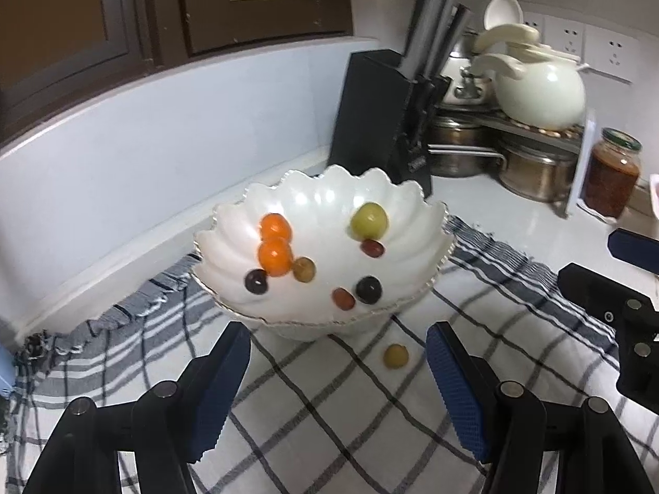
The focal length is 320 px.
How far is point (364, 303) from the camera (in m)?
0.32
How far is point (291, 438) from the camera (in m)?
0.22
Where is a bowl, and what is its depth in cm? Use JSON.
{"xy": [320, 206], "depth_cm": 45.1}
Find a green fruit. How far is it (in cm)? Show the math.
Position in the image: (369, 224)
Opposite edges: (350, 221), (388, 221)
Size in the image = 388 - 350 = 38 px
Actual size ≈ 4.6 cm
Distance = focal length · actual size / size in the image = 320 · 4.6 / 38 = 38.7 cm
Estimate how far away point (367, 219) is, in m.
0.38
